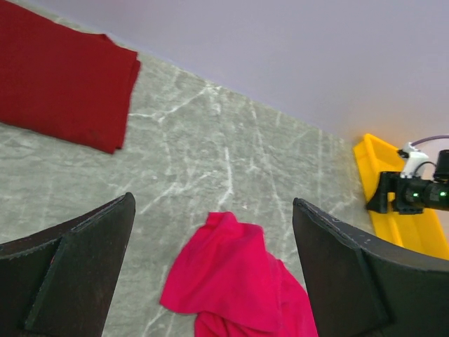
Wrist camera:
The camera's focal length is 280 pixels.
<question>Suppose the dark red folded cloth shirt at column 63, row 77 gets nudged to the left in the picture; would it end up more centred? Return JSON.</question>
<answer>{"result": "no"}</answer>
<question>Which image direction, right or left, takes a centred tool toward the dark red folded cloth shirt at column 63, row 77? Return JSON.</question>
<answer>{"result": "left"}</answer>
